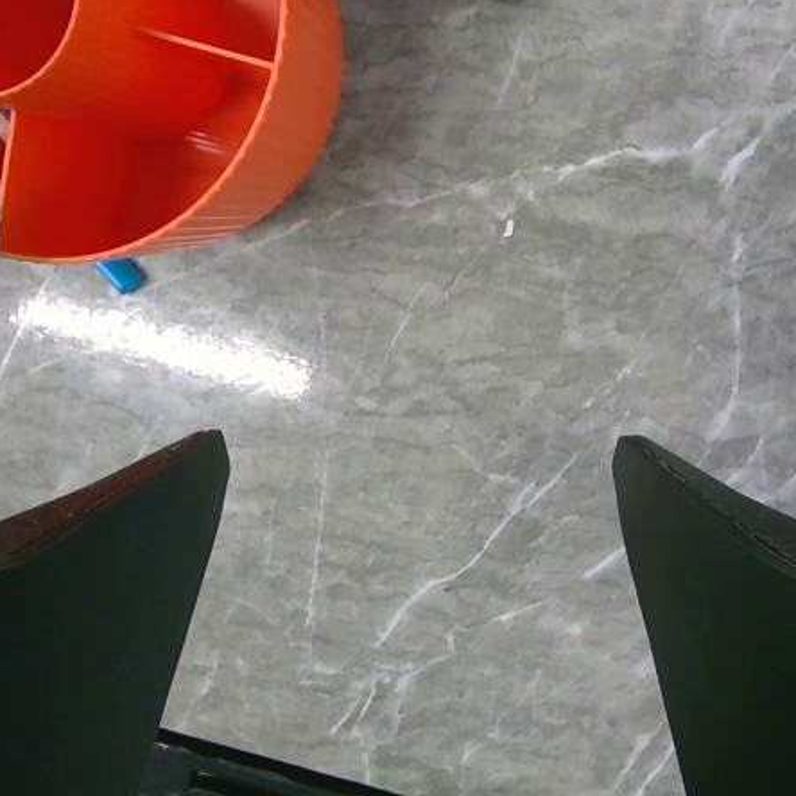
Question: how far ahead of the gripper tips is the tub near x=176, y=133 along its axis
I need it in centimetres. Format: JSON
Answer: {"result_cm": 15.0}

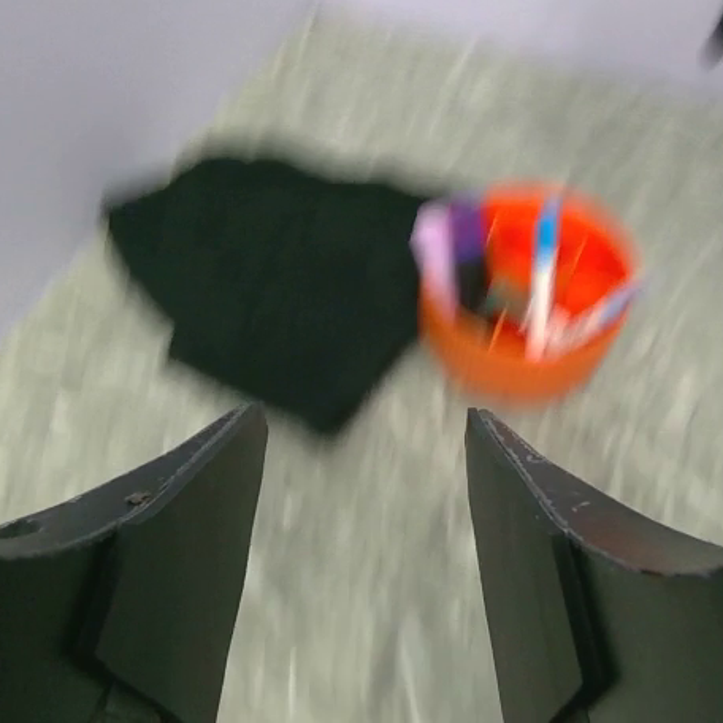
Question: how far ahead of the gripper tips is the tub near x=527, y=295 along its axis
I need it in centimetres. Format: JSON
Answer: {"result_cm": 20.2}

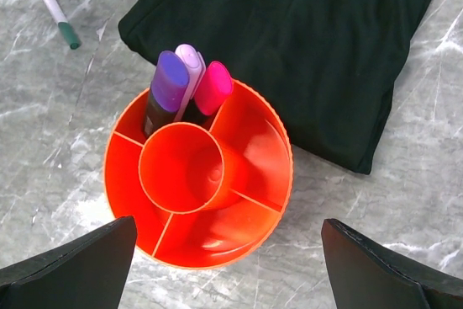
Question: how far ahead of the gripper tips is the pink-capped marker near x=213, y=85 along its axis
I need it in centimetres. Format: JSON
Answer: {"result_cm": 11.8}

